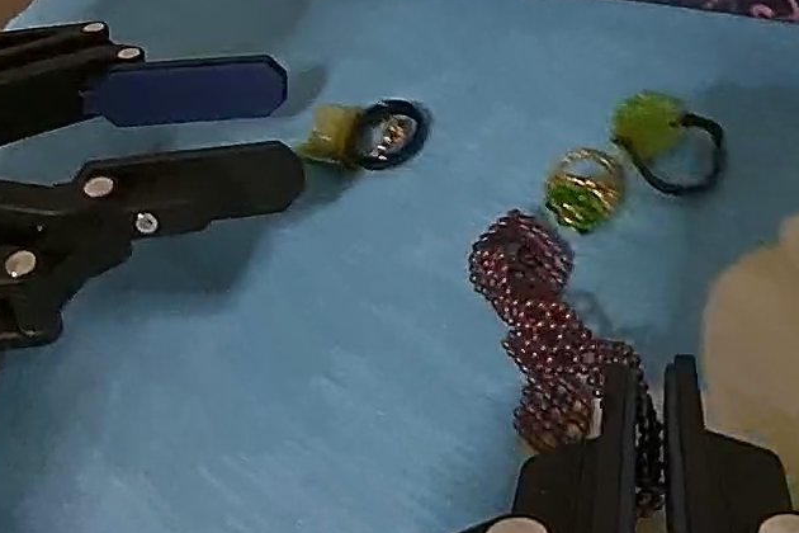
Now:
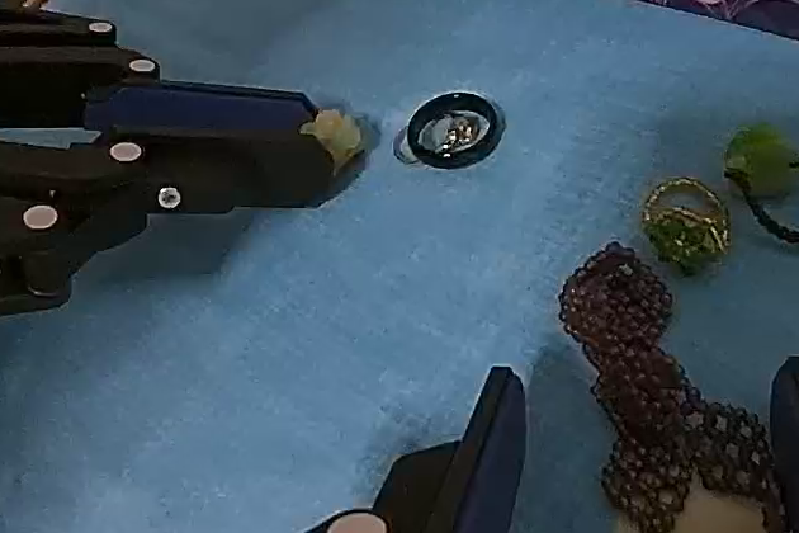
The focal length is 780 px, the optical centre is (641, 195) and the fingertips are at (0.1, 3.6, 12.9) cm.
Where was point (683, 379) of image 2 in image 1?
[582, 324]
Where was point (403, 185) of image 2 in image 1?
[350, 187]
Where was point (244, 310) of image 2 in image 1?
[221, 312]
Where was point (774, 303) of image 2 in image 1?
[663, 251]
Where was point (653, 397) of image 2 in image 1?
[553, 343]
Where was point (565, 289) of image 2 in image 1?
[472, 254]
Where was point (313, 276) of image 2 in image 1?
[279, 274]
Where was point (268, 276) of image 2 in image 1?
[241, 279]
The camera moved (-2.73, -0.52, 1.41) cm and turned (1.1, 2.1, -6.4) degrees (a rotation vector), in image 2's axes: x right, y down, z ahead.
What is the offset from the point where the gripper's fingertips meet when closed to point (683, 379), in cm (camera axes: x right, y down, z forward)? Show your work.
Same point in image 1: (582, 324)
Lens distortion: small
Without the rotation = (582, 324) rotated by (-1.1, -2.1, 6.4) degrees = (538, 331)
Shift in x = 538 - 683 = -145 px
Pixels from centre = 538 - 641 = -103 px
Depth = (focal length · move right - pixels from centre · move ahead) / shift = (780 · (-2.73) - (-103) · 1.41) / (-145) = (-2129.4 - (-145.23)) / (-145) = -1984.17 / (-145) = 13.7 cm
Right of the camera = (x - centre x) · depth / focal length = (683 - 641) · 13.7 / 780 = 0.7 cm
Down from the camera = (y - centre y) · depth / focal length = (379 - 195) · 13.7 / 780 = 3.2 cm
Offset = (right, down, depth) - fingertips = (0.7, 3.2, 13.7) - (0.1, 3.6, 12.9) = (0.6, -0.4, 0.8) cm
Is that point where the fingertips would close? maybe
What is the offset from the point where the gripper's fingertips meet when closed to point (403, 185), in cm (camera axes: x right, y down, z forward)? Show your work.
Same point in image 1: (350, 187)
Lens distortion: too large to triangulate
Depth ≈ 17.8 cm
Right of the camera ≈ -5.6 cm
Down from the camera ≈ -0.2 cm
Offset = (right, down, depth) - fingertips = (-5.6, -0.2, 17.8) - (0.1, 3.6, 12.9) = (-5.7, -3.8, 4.9) cm
Is that point where the fingertips would close? no
